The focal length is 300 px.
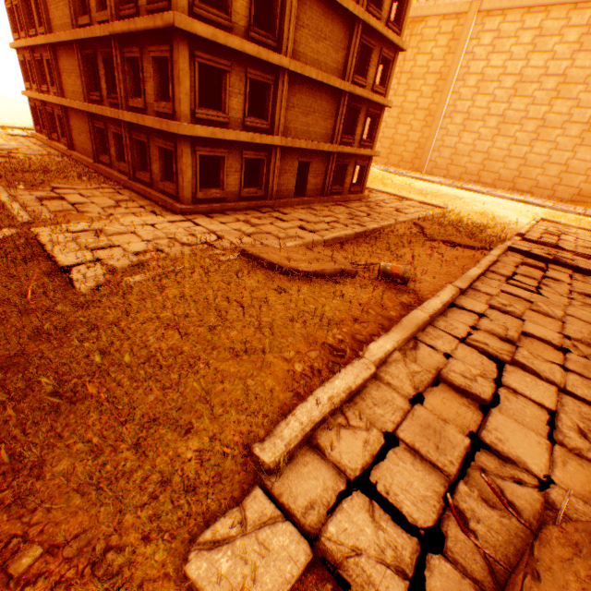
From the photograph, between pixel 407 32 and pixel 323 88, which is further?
pixel 407 32

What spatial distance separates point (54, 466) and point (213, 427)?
6.13 ft

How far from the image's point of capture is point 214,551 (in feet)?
8.54

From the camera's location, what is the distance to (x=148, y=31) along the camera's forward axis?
10.7 metres

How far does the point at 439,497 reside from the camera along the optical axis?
10.9 ft

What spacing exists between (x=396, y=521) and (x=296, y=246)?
9033mm

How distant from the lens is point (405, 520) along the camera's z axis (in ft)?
10.1

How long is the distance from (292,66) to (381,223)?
27.8 feet

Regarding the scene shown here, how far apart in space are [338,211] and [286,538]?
16761 millimetres

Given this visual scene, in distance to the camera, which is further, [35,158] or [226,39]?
[35,158]

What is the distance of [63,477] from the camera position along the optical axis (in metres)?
3.01

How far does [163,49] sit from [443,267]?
1319 centimetres

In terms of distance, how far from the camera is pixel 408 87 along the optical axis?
1603 inches

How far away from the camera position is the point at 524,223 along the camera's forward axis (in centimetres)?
2166

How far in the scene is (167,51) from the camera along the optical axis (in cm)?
1061

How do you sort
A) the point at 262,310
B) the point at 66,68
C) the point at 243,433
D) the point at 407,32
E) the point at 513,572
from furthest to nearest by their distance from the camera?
the point at 407,32
the point at 66,68
the point at 262,310
the point at 243,433
the point at 513,572

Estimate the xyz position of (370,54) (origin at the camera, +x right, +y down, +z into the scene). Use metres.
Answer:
(4.40, -14.11, 17.27)

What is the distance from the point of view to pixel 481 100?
118 ft

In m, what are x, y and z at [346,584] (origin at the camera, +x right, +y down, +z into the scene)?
(0.45, 2.56, 2.62)

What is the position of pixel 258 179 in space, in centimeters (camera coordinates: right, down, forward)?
(-207, -641, 1634)

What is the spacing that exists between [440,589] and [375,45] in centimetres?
2264

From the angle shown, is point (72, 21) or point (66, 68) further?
point (66, 68)

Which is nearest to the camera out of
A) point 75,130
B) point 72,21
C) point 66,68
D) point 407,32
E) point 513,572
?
point 513,572
